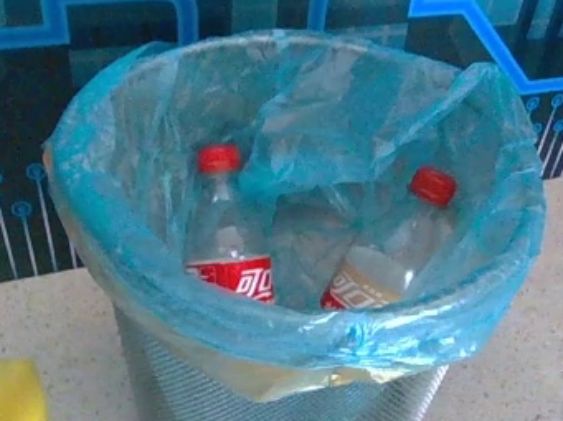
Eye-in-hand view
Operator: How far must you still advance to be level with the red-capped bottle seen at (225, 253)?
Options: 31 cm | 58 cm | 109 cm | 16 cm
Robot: 31 cm
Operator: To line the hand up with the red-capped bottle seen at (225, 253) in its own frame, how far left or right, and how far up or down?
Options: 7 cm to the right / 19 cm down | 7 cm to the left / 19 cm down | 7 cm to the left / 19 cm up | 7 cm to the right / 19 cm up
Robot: 7 cm to the left / 19 cm down
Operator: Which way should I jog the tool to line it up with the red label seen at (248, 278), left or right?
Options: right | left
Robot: left
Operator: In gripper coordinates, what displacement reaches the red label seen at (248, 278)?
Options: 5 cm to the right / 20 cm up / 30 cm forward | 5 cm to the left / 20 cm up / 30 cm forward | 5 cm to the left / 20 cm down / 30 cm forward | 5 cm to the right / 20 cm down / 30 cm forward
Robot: 5 cm to the left / 20 cm down / 30 cm forward
